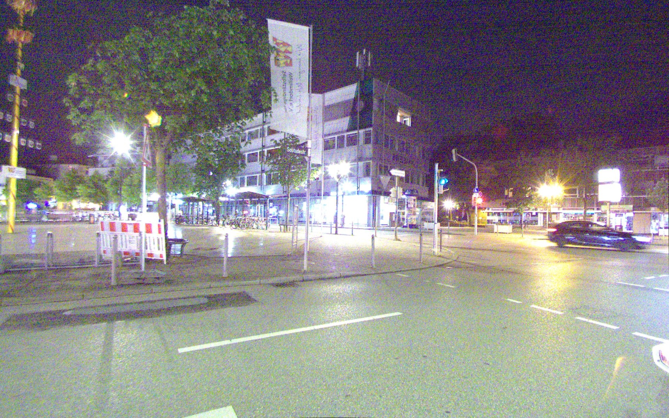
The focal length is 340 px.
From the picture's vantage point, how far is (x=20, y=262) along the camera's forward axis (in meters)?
8.24

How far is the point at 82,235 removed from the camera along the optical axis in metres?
16.0

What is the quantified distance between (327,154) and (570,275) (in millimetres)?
35506

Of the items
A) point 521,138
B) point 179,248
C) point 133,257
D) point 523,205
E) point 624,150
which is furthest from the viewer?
point 521,138

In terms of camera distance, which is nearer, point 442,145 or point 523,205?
point 523,205

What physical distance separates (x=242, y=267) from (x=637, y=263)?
1217cm

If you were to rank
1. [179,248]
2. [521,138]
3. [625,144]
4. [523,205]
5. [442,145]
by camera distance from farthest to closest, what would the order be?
1. [442,145]
2. [521,138]
3. [523,205]
4. [625,144]
5. [179,248]

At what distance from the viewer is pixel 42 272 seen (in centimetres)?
715

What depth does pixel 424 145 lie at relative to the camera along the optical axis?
47.8 meters

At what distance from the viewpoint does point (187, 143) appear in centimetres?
999

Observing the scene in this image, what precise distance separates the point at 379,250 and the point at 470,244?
7.40 m

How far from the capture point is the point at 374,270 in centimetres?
896

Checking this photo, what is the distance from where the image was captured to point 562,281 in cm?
762

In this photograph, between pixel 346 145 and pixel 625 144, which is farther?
pixel 625 144

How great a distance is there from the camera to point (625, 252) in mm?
15148

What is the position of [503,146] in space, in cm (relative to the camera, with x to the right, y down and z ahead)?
(3152, -1185, 6510)

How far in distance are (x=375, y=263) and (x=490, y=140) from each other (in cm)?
6897

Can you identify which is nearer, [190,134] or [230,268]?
[230,268]

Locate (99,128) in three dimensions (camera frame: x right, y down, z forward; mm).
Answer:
(-5912, -1998, 8553)

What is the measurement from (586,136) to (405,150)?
21063mm

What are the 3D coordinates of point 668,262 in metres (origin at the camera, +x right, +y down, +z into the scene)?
(11.01, 1.62, 11.38)

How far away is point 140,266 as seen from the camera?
8087 mm

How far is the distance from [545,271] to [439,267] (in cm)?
274
